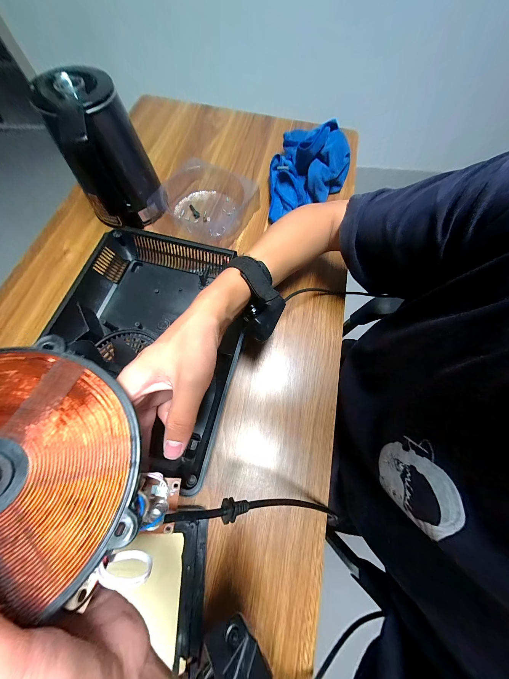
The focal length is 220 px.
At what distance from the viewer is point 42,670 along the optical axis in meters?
0.098

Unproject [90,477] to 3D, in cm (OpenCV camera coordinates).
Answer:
(-10.4, 8.7, 13.9)

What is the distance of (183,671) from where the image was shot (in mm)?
231

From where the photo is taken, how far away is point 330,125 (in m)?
0.417

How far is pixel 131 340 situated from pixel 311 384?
0.958ft

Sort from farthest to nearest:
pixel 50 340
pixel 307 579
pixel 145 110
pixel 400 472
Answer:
pixel 145 110 > pixel 307 579 > pixel 400 472 > pixel 50 340

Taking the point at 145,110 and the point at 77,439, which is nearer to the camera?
the point at 77,439

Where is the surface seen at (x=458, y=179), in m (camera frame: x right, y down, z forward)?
(0.187, -0.147, 0.202)

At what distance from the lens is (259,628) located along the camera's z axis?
0.247 metres

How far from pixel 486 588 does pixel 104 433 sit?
282 mm

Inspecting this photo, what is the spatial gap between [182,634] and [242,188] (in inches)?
26.36

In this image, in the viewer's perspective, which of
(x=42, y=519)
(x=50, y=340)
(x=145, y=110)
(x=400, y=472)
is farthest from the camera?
(x=145, y=110)

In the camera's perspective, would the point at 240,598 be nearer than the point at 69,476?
No

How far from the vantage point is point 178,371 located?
0.170 metres

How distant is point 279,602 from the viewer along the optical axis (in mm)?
257

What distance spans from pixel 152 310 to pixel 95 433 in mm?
252

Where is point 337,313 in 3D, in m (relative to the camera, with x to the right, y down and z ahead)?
(0.147, -0.045, 0.388)

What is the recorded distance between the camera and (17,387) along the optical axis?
14.6cm

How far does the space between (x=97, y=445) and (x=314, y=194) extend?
54.7 cm

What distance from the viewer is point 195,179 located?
0.492 metres

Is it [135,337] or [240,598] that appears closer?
[240,598]

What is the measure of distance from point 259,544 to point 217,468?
10.2 centimetres

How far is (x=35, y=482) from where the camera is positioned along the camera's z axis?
0.132 meters
